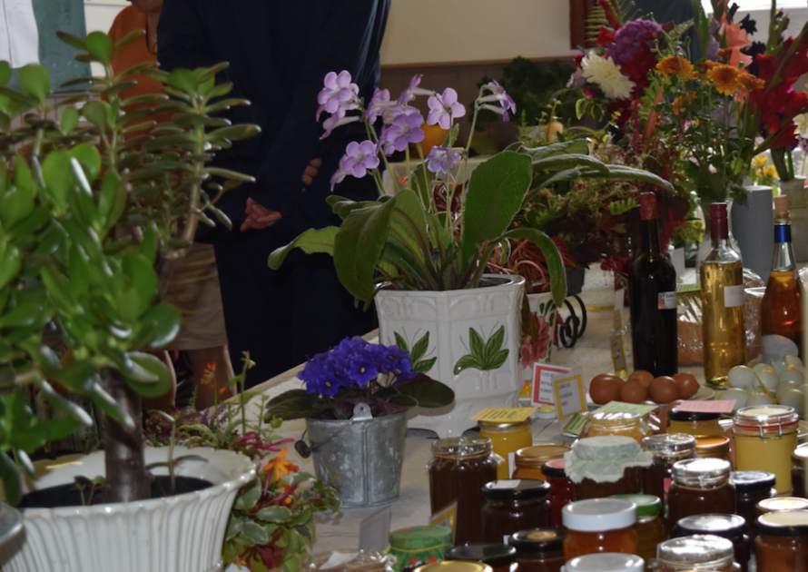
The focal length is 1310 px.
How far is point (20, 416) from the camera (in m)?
1.068
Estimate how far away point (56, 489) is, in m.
1.250
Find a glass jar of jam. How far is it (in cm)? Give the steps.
Pixel: (461, 481)
Endpoints: (460, 437), (462, 543)
Span in the image = √((462 − 460)² + (543 − 437)²) = 106 px
Physical span ≈ 12.2 cm
Depth = focal length × physical span / span in the image = 1310 × 12.2 / 106 = 150.8 cm
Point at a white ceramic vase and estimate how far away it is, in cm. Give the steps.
Pixel: (459, 345)
Endpoints: (438, 292), (487, 405)
Span in the image = √((487 − 438)² + (405 − 292)²) = 123 px
Physical span ≈ 17.8 cm
Depth = focal length × physical span / span in the image = 1310 × 17.8 / 123 = 189.6 cm
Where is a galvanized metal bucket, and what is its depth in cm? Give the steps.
Pixel: (359, 456)
Endpoints: (307, 419), (398, 493)
Span in the image = √((398 − 307)² + (493 − 419)²) = 117 px
Physical span ≈ 14.6 cm
Depth = focal length × physical span / span in the image = 1310 × 14.6 / 117 = 163.5 cm
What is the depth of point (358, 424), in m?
1.610
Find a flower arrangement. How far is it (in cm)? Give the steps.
Pixel: (361, 381)
Endpoints: (270, 399), (450, 389)
Span in the image = √((450 − 270)² + (399 − 389)²) = 180 px
Physical span ≈ 22.7 cm
Depth = focal length × physical span / span in the image = 1310 × 22.7 / 180 = 165.2 cm
